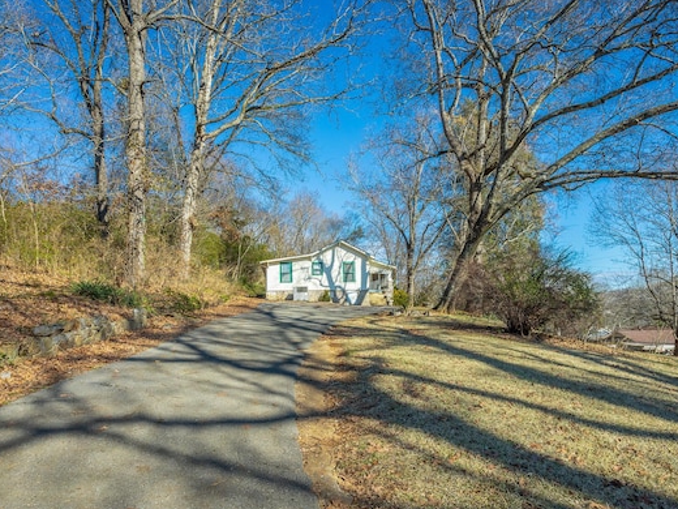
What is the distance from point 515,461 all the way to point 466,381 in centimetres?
181

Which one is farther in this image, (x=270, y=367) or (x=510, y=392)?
(x=270, y=367)

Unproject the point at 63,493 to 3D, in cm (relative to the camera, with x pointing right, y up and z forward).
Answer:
(-170, -147, 217)

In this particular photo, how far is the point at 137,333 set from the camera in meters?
6.95

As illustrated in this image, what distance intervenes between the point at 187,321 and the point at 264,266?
69.2ft

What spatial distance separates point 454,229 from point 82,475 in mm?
21360

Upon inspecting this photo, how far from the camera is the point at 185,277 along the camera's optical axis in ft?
40.6

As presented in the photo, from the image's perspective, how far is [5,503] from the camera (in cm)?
204

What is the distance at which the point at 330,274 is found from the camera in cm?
2549

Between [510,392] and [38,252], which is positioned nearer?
[510,392]

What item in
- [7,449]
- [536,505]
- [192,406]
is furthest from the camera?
[192,406]

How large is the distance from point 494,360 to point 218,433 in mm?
4124

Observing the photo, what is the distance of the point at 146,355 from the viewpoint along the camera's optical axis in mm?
5485

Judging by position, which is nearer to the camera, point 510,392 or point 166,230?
point 510,392

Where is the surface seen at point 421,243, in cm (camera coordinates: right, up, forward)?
(507, 67, 2343)

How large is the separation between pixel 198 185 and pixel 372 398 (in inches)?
548

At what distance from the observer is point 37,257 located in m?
8.15

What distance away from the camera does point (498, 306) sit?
8.23 meters

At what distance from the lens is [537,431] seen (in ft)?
10.5

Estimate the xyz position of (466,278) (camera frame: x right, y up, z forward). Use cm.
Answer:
(336, -65, 1009)

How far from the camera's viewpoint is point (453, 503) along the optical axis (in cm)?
222

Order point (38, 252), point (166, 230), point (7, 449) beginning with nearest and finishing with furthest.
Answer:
point (7, 449) → point (38, 252) → point (166, 230)

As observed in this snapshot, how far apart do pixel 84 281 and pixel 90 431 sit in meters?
6.21
